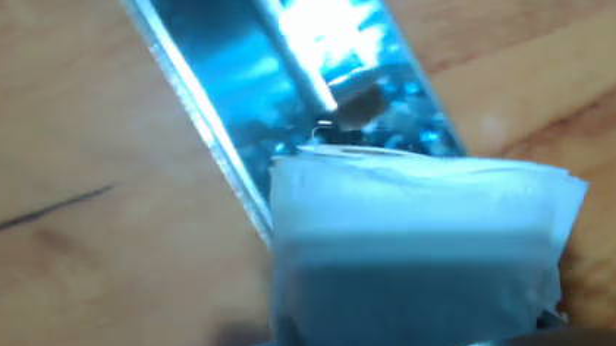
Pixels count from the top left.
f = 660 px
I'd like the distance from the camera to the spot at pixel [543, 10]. 12.2 in
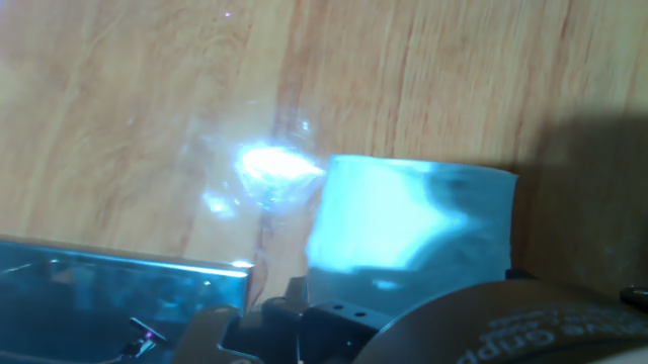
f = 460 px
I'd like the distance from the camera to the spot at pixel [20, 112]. 11.8 in
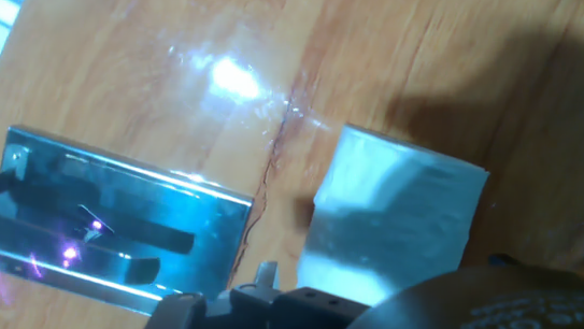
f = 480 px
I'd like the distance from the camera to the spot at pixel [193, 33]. 13.9 in
